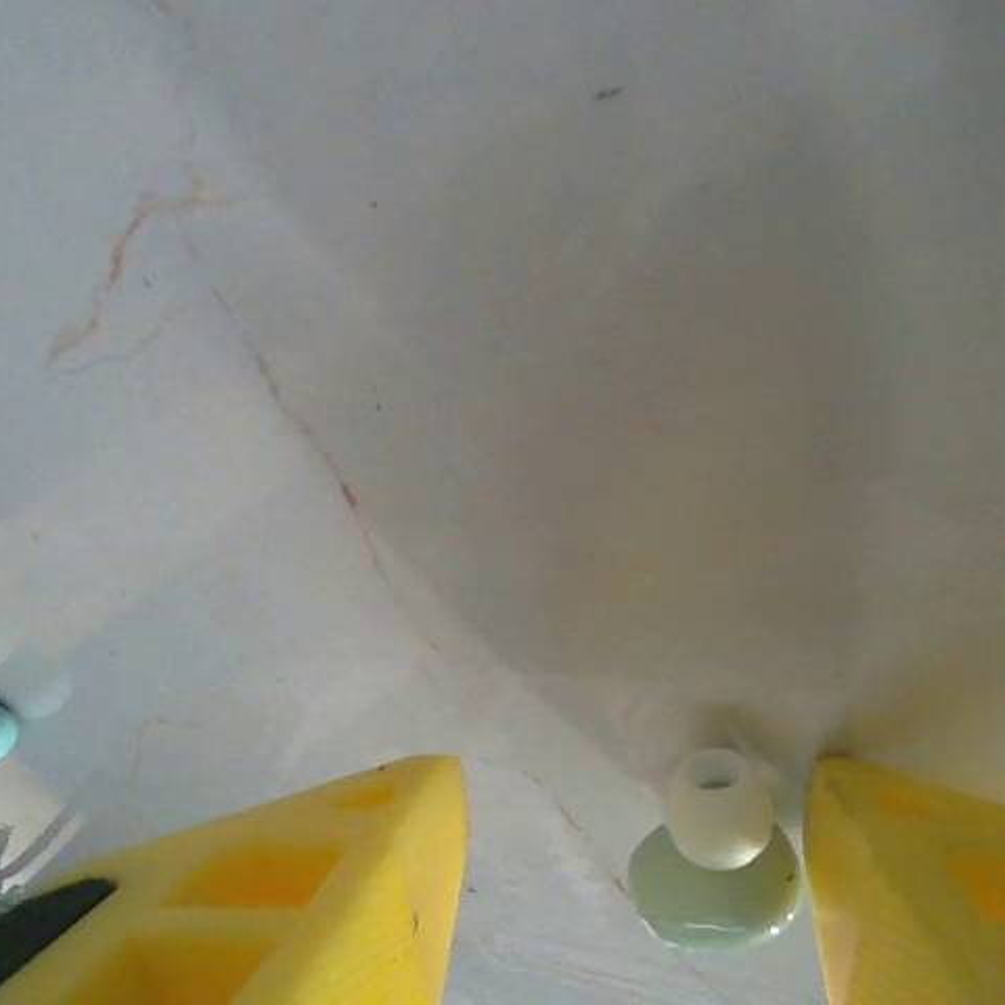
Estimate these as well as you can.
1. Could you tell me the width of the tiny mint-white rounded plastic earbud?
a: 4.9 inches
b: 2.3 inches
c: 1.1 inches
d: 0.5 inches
d: 0.5 inches
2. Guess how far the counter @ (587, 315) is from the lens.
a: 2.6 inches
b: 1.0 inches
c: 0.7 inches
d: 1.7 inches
a: 2.6 inches
